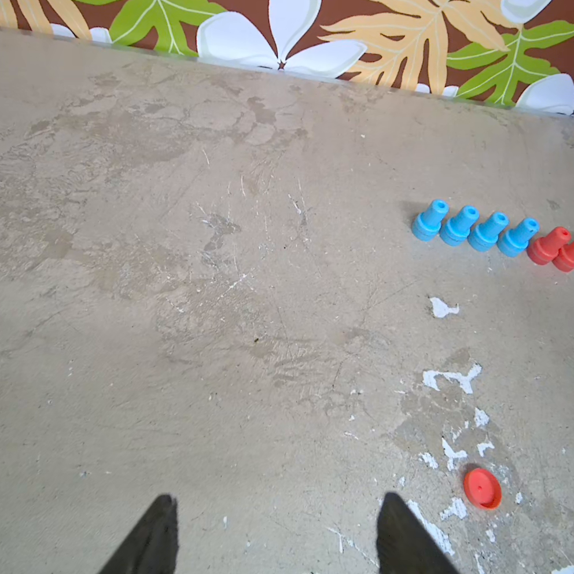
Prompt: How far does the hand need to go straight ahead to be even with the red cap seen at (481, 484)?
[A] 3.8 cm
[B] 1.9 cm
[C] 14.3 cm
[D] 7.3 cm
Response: [C] 14.3 cm

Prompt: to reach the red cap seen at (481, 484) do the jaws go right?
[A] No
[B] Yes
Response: [B] Yes

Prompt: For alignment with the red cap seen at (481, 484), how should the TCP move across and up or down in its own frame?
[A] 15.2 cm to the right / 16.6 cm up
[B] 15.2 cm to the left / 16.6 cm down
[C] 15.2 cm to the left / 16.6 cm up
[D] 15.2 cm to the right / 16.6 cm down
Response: [D] 15.2 cm to the right / 16.6 cm down

